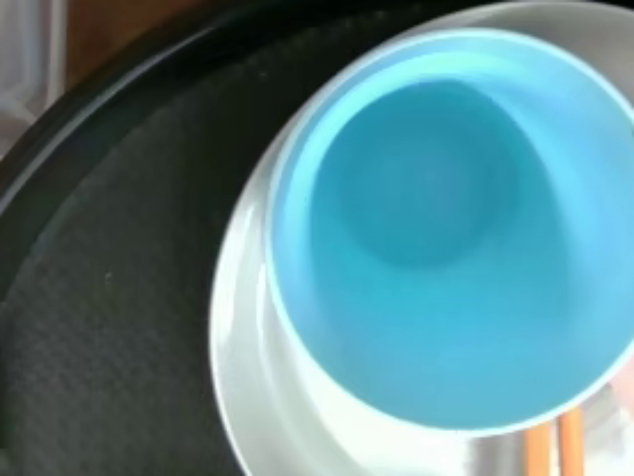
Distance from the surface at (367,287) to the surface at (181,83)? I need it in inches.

3.1

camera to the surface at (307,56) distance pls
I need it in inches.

8.5

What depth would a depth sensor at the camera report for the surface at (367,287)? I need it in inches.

8.4

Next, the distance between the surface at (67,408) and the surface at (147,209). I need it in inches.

2.7

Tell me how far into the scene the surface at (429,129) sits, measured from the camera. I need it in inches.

8.5

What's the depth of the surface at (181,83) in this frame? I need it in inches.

8.4

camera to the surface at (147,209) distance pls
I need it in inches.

8.9

